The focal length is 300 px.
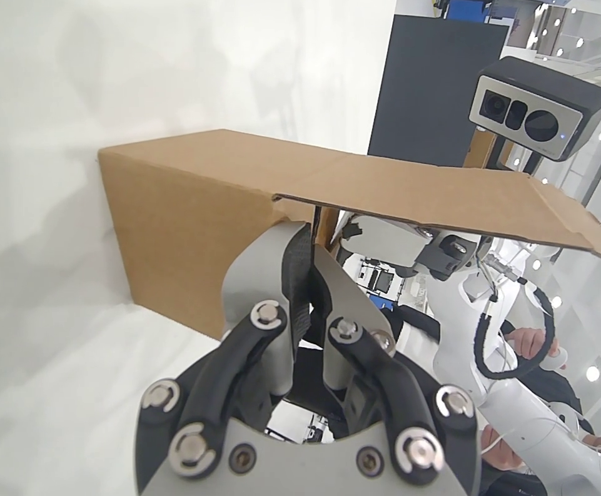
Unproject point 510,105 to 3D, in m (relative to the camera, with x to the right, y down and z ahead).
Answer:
(0.121, -0.083, 0.166)

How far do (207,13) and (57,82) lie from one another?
0.084 m

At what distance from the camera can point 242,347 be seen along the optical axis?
0.255 ft

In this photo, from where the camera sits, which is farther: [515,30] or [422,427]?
[515,30]

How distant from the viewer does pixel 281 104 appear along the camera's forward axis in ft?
0.760

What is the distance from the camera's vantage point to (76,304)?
125 mm

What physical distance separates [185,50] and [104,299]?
0.403 ft

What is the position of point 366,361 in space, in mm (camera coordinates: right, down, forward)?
(17, 29, 75)

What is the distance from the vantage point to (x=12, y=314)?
102mm

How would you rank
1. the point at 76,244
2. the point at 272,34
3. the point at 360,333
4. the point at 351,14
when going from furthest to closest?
the point at 351,14 → the point at 272,34 → the point at 76,244 → the point at 360,333

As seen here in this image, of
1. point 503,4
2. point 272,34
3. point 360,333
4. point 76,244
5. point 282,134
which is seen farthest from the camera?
point 503,4

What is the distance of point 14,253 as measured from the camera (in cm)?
9.8

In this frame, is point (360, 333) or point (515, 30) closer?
point (360, 333)

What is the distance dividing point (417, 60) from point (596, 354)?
7712 mm

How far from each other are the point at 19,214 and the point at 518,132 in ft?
0.794

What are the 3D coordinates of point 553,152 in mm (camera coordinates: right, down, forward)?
(141, -54, 159)

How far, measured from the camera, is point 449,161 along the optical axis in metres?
1.000

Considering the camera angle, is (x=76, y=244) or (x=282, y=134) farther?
(x=282, y=134)

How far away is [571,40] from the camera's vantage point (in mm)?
5330

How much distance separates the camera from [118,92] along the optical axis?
116 mm

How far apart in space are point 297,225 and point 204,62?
0.109 meters

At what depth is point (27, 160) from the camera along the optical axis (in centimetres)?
9.5

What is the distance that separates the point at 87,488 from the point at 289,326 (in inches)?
6.82
